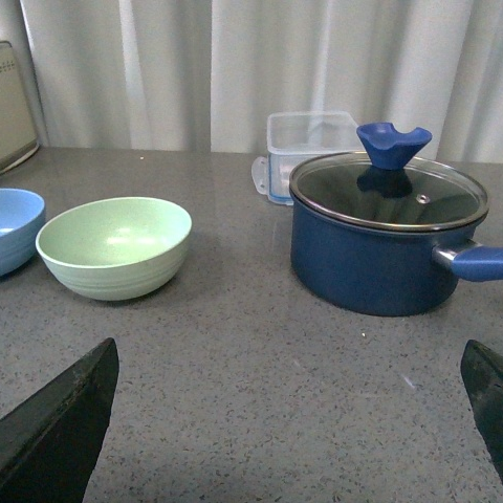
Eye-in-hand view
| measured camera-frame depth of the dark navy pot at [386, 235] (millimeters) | 302 |
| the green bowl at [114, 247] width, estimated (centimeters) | 12.3 |
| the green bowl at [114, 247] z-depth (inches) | 16.6 |
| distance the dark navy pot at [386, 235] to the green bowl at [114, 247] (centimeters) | 26.4 |
